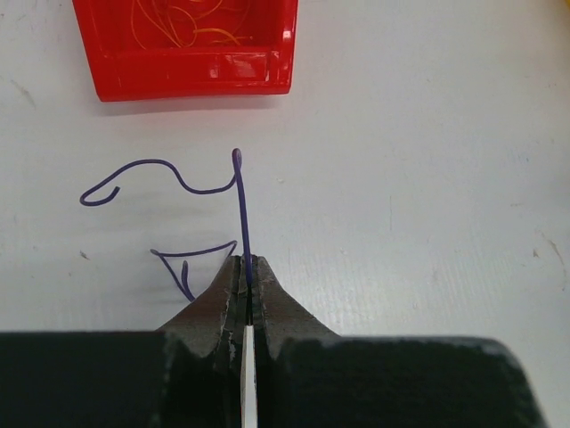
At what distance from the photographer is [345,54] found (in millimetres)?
292

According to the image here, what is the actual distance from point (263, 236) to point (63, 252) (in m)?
0.125

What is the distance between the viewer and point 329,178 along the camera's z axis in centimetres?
26.7

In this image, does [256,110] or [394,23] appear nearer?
[256,110]

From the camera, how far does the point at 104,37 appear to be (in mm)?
205

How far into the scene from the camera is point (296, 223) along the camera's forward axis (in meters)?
0.256

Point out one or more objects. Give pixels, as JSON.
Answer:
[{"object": "purple wire", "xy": [242, 209]}]

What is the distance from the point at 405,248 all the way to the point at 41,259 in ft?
0.764

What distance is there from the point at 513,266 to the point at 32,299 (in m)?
0.312

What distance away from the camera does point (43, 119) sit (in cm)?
24.4

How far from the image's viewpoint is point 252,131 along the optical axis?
266mm

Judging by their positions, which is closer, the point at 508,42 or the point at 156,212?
the point at 156,212

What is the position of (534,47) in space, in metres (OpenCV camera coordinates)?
(0.198, -0.132, 0.321)

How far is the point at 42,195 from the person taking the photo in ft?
0.765

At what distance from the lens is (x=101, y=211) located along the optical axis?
0.237 metres

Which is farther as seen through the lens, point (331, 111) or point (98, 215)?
point (331, 111)

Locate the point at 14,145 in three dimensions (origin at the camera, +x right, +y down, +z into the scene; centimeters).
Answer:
(-17.6, -4.4, 23.7)

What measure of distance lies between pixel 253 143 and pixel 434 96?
0.463 ft
